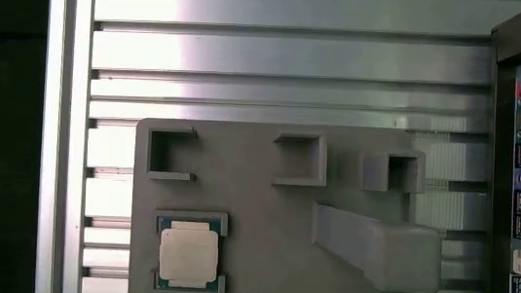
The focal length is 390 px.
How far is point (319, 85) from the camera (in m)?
0.314
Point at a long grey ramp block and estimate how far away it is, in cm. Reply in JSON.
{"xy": [373, 243], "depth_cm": 17.0}
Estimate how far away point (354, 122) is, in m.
0.312
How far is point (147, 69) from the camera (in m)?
0.314
